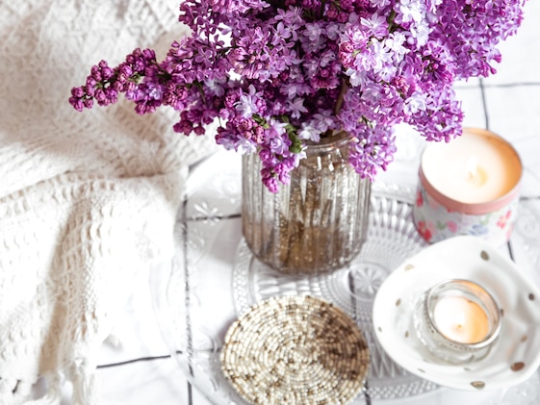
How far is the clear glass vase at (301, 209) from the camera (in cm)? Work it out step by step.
Edges: (307, 145), (308, 276)
Actual size ≈ 12.4 cm
Size in the image = √((308 − 307)² + (276 − 145)²) = 131 px
Focal length ≈ 850 px
Depth = focal length × actual size / size in the image = 850 × 12.4 / 131 = 80.5 cm
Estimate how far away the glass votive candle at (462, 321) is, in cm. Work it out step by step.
Edges: (413, 320), (501, 320)
Actual size ≈ 8.1 cm
Size in the image = 501 − 413 = 88 px
Depth = focal length × actual size / size in the image = 850 × 8.1 / 88 = 78.2 cm
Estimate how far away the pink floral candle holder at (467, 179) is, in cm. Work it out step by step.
Edges: (470, 127), (470, 235)
Actual size ≈ 10.7 cm
Size in the image = 235 − 127 = 108 px
Depth = focal length × actual size / size in the image = 850 × 10.7 / 108 = 84.2 cm
